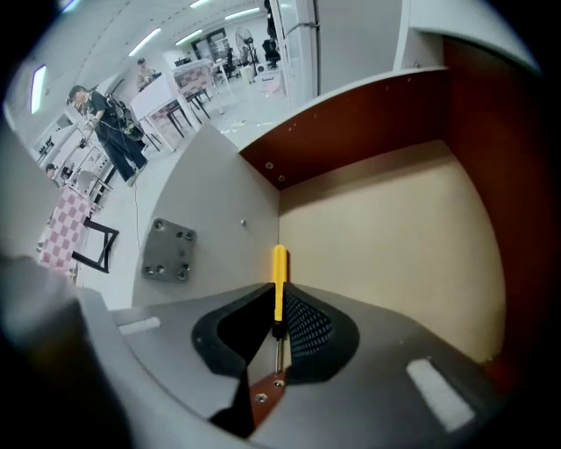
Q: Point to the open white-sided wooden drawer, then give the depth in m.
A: <386, 229>, 0.115 m
